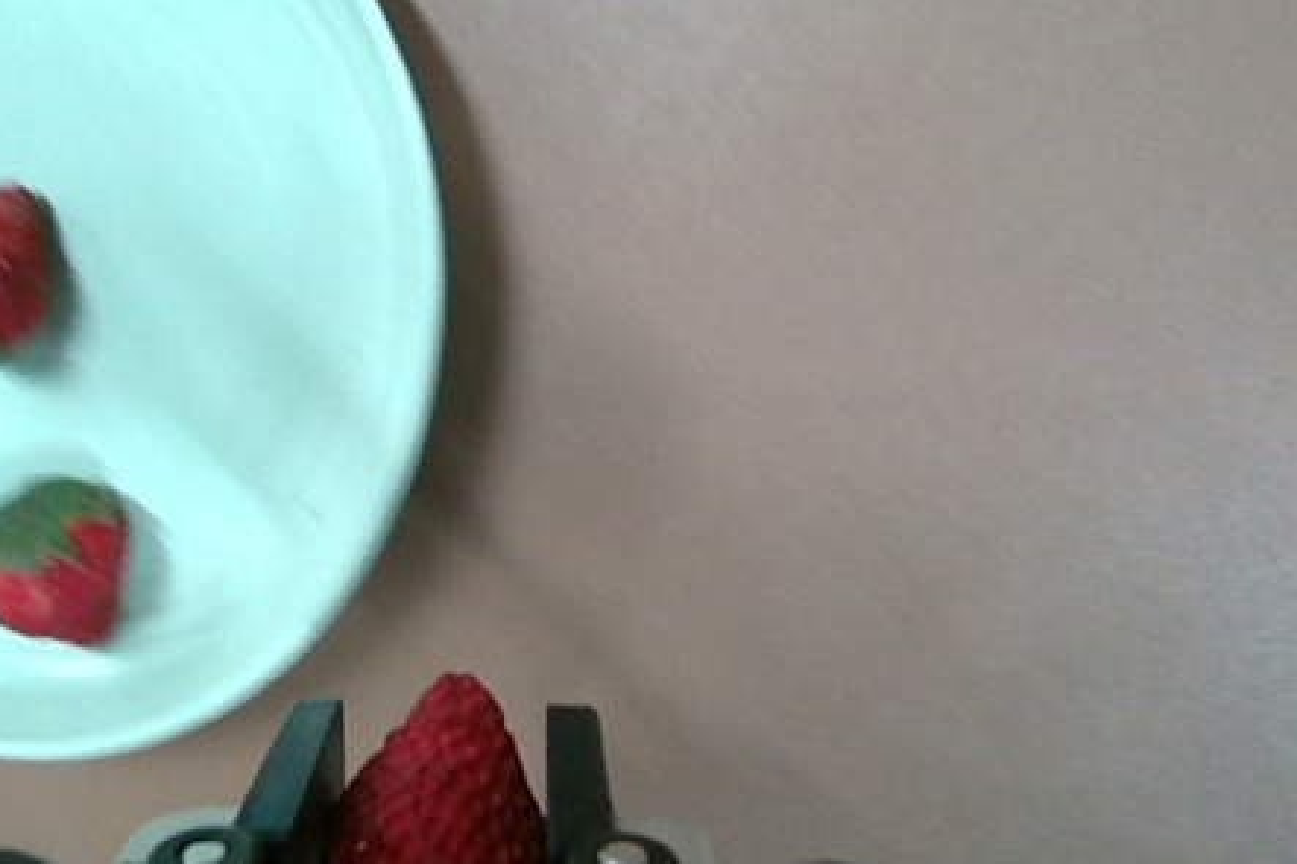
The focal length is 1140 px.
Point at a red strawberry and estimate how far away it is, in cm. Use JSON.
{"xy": [45, 563], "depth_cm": 21.9}
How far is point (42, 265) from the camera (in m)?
0.234
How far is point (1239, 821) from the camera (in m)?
0.199
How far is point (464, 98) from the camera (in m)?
0.216
